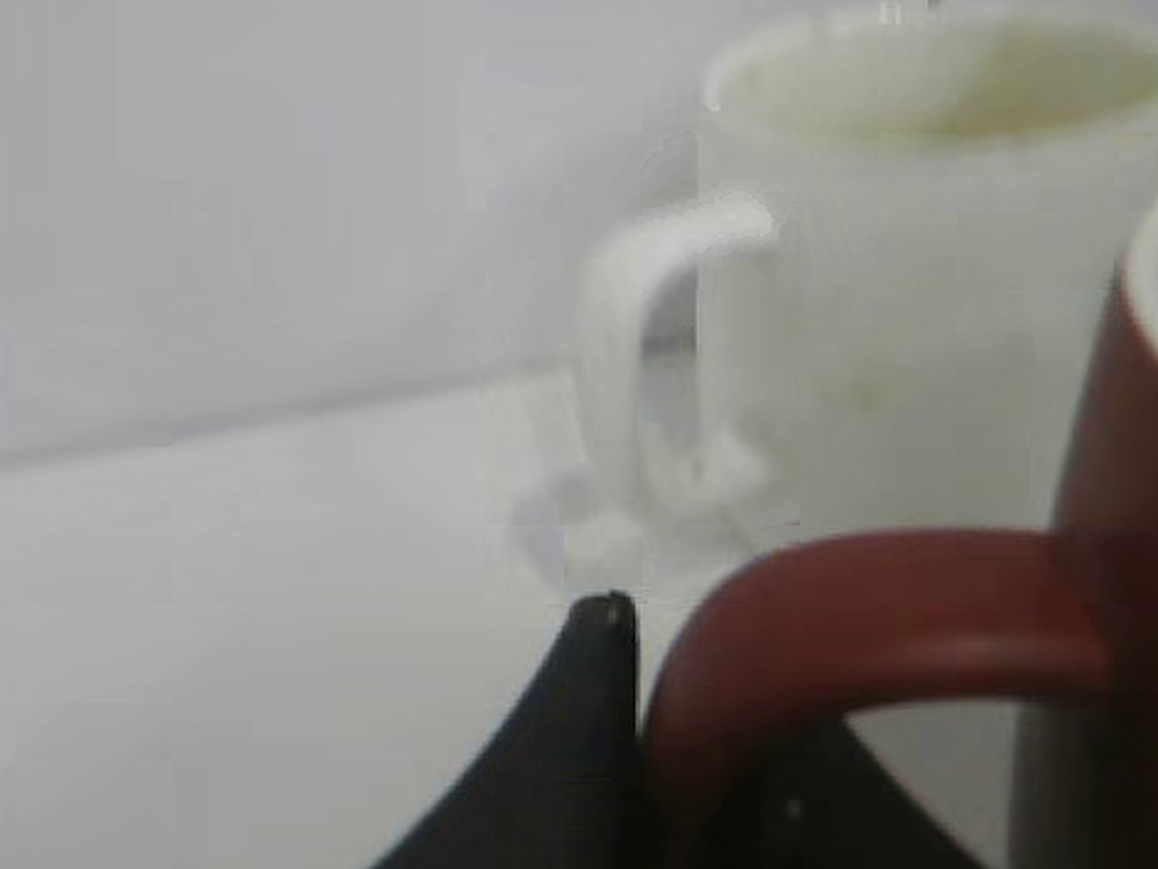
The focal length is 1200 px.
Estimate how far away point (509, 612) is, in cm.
21.9
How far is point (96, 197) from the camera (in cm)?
25.8
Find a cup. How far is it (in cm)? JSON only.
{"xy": [928, 180], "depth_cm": 17.3}
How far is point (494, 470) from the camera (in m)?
0.260
